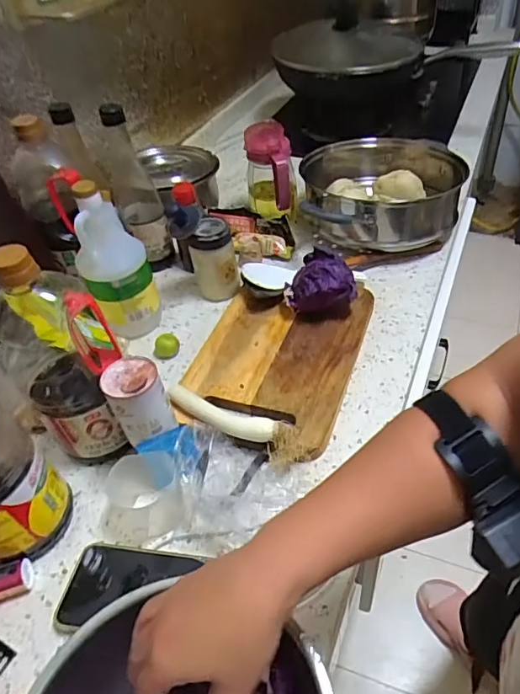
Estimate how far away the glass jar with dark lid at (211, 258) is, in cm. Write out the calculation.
Edges: (204, 216), (222, 301)
Physical span ≈ 13.3 cm
Span in the image = √((222 - 204)² + (301 - 216)²) = 87 px
Focal length ≈ 500 px
Distance = focal length × physical span / span in the image = 500 × 13.3 / 87 = 76.4 cm
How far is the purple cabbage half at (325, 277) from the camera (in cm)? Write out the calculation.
Edges: (284, 291), (357, 291)
Physical span ≈ 10.2 cm
Span in the image = 357 - 284 = 73 px
Distance = focal length × physical span / span in the image = 500 × 10.2 / 73 = 69.9 cm
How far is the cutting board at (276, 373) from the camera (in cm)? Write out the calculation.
Edges: (179, 383), (373, 297)
Physical span ≈ 28.6 cm
Span in the image = √((373 - 179)² + (383 - 297)²) = 212 px
Distance = focal length × physical span / span in the image = 500 × 28.6 / 212 = 67.5 cm
